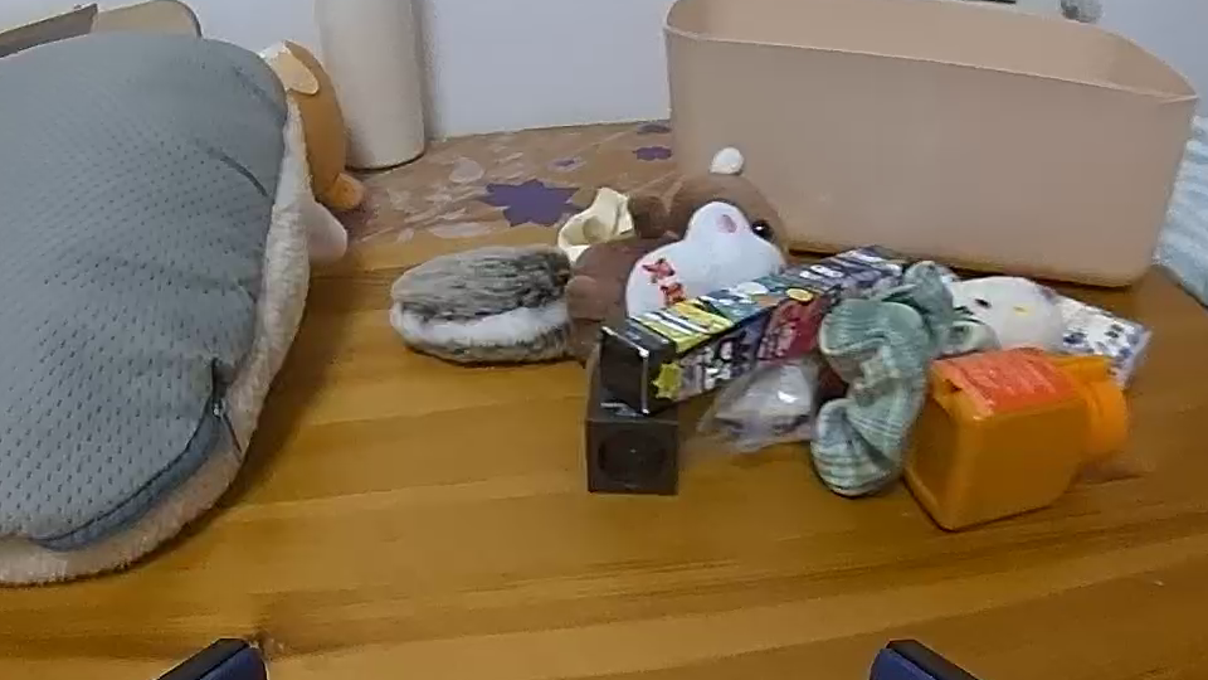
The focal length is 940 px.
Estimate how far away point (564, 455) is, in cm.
35.4
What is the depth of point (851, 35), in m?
0.567
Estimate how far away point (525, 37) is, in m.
0.645
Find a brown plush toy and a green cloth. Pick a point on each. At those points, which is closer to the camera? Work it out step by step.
Brown plush toy: pixel (597, 285), depth ≈ 37.0 cm
Green cloth: pixel (883, 343), depth ≈ 29.8 cm
Compare the depths: 29.8 < 37.0
Closer: green cloth
